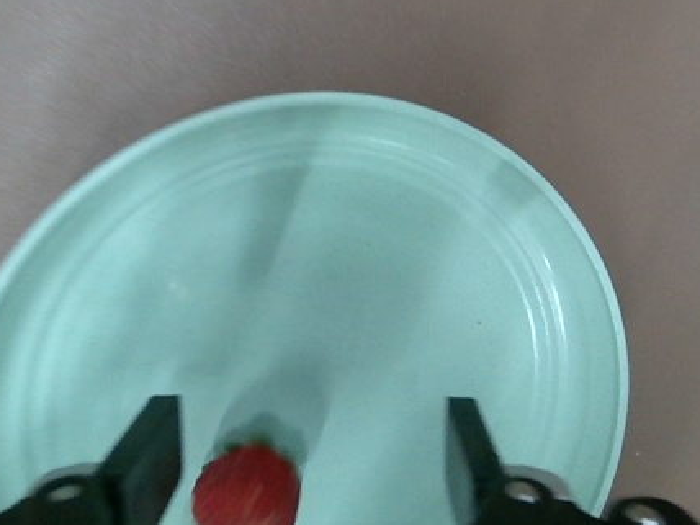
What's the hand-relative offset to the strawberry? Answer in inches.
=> 0.7 in left, 0.9 in down and 0.3 in forward to get there.
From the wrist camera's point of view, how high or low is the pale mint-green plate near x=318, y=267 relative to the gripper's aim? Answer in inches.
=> 1.3 in up in the tool frame.
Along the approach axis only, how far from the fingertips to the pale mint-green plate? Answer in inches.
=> 1.3 in along the approach axis.
